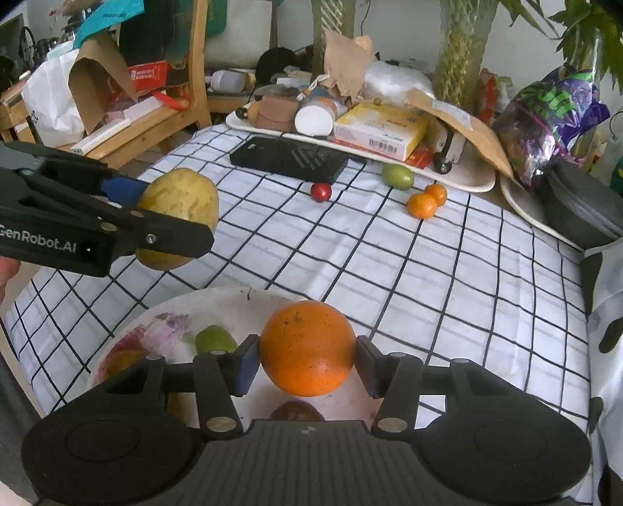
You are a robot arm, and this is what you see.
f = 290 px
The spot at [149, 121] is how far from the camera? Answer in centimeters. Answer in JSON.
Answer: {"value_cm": 60.2}
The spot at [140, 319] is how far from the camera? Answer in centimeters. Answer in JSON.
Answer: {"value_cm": 18.2}
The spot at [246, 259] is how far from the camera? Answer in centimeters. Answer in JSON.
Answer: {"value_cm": 25.9}
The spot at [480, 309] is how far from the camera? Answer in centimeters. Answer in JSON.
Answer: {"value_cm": 22.0}
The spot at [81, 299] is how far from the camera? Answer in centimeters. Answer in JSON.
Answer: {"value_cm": 22.7}
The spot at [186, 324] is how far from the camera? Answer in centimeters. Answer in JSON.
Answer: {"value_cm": 19.8}
